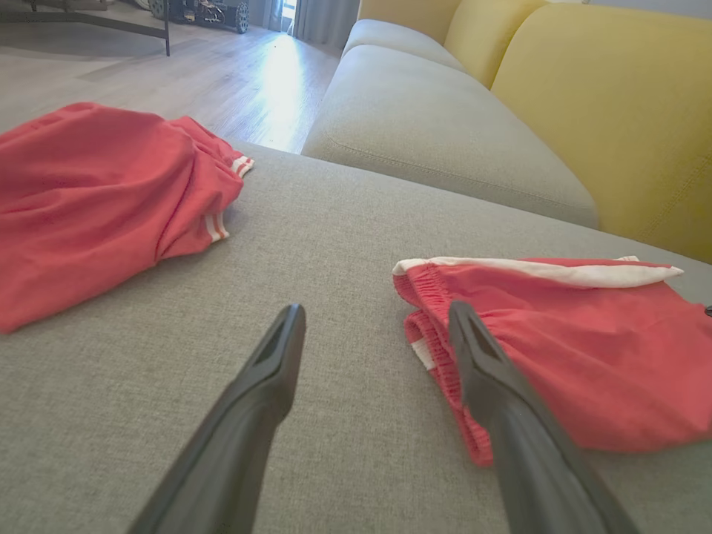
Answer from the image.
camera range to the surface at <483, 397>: 78 millimeters
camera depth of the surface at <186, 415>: 167 millimeters
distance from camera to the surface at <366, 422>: 179 millimeters
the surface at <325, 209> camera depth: 323 millimeters
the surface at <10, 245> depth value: 184 millimeters
